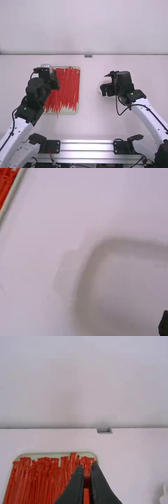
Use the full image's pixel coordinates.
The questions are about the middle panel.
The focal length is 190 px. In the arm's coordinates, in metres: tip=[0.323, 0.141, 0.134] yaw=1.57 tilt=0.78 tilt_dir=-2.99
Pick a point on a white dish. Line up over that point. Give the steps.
White dish: pixel (146, 289)
Spot straight below the gripper: (90, 318)
Gap right in the image ≈ 0.074 m
Gap up in the image ≈ 0.034 m
Image right, in the arm's axes = (cos(yaw), sin(yaw)) = (cos(1.57), sin(1.57)) = (0.001, 1.000)
Image up, in the arm's axes = (-sin(yaw), cos(yaw)) = (-1.000, 0.001)
Move = gap right * image right + gap up * image up = 0.074 * (0.001, 1.000) + 0.034 * (-1.000, 0.001) = (-0.034, 0.074) m
New position = tip + move = (0.323, 0.141) + (-0.034, 0.074) = (0.289, 0.215) m
Distance to move = sqrt((-0.034)^2 + 0.074^2) = 0.081 m
Lined up already (within 0.02 m)? 0.081 >= 0.02, so no
